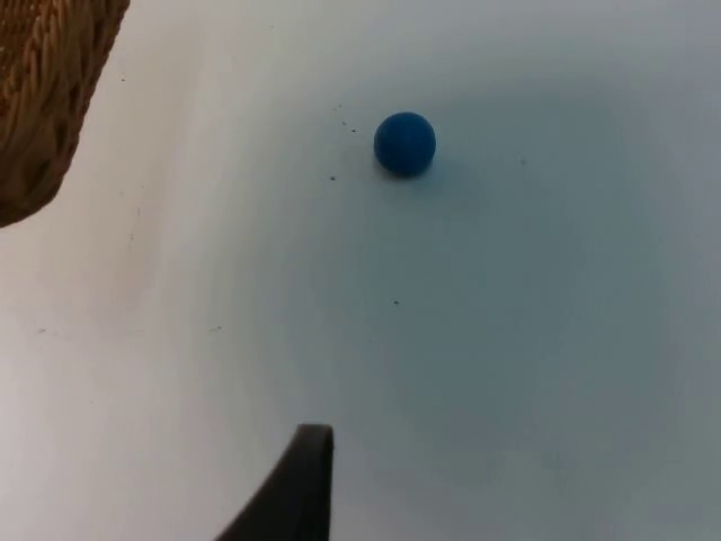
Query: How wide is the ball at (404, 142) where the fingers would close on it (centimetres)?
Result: Around 4.3 cm across.
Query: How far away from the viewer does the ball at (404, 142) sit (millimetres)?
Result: 461 mm.
